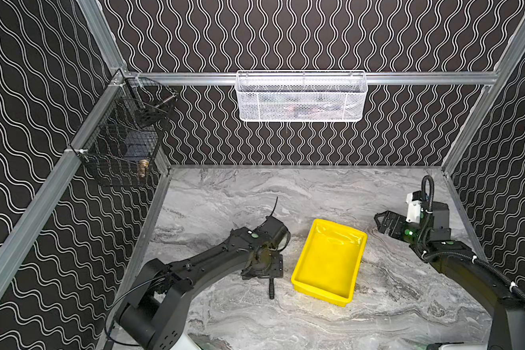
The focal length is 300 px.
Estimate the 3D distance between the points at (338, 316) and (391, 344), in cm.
15.6
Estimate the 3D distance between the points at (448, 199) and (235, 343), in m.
0.905
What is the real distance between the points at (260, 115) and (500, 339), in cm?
78.4
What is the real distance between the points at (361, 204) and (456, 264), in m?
0.534
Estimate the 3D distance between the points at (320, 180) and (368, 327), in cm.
57.3
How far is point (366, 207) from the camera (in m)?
1.109
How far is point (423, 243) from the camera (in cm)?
68.8
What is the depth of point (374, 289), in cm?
91.1
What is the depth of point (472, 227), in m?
1.106
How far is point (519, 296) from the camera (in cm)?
47.0
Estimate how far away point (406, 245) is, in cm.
100.5
